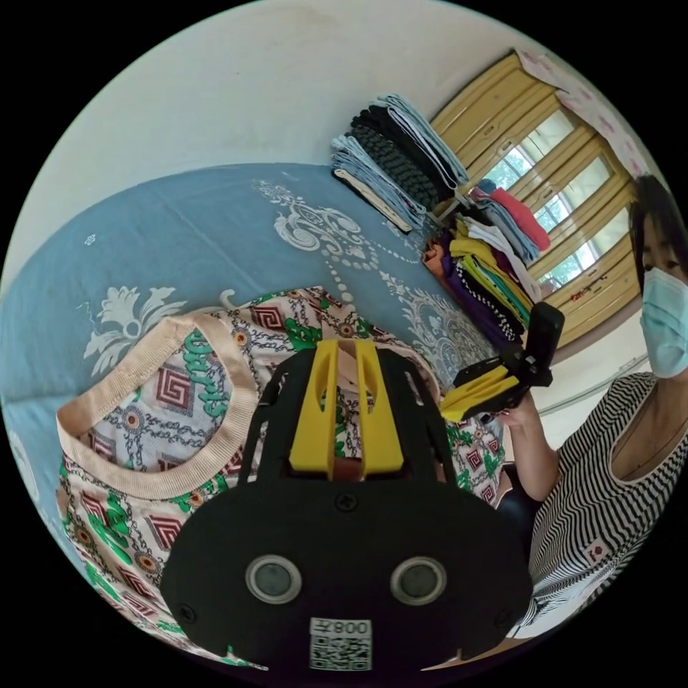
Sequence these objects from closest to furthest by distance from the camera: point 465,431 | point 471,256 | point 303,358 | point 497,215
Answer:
point 303,358
point 465,431
point 471,256
point 497,215

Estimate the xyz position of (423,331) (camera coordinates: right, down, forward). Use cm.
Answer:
(14.1, -3.4, 35.0)

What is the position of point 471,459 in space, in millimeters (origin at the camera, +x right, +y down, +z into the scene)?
(215, 188, 273)

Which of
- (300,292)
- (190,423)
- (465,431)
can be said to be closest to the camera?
(190,423)

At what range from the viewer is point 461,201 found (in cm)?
72.9

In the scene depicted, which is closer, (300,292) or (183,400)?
(183,400)

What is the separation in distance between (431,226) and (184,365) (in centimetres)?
100.0

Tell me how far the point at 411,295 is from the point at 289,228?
26.1 centimetres

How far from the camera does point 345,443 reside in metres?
0.194

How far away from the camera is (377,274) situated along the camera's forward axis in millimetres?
357

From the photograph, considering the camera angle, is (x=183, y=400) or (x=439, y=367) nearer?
(x=183, y=400)

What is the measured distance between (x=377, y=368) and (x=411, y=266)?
43.8cm

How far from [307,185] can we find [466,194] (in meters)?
0.883

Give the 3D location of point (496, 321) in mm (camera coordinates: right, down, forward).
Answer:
(430, -82, 479)

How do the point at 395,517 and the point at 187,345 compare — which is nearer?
the point at 395,517

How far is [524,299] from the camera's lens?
40.7 cm

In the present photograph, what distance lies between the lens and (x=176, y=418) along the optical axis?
128 mm

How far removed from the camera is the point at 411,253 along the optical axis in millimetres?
498

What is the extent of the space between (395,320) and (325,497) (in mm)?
300

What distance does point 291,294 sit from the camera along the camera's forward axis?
0.766 ft

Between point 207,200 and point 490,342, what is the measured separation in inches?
30.54

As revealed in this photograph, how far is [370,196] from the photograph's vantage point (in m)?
0.490

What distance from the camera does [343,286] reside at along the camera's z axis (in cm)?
29.5
